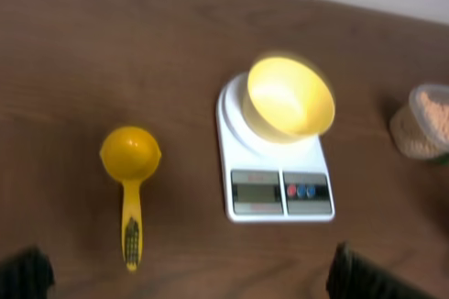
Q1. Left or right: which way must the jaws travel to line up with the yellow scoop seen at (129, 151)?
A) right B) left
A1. B) left

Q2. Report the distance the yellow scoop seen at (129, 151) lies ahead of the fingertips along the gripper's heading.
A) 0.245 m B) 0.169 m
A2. A) 0.245 m

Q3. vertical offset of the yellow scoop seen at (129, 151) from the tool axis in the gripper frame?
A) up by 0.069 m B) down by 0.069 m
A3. B) down by 0.069 m

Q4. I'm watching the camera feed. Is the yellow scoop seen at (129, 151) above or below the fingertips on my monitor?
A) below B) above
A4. B) above

